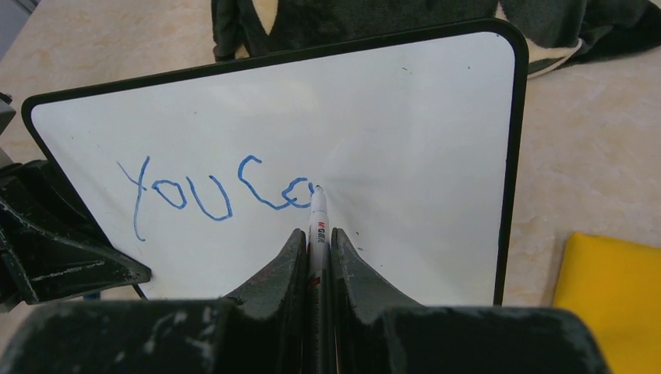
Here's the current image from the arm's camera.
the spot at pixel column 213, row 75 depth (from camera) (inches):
7.1
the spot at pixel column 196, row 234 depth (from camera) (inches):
9.8
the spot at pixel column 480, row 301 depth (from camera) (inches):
9.3
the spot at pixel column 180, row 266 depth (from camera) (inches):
10.6
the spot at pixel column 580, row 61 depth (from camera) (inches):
13.9
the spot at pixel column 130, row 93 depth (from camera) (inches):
7.6
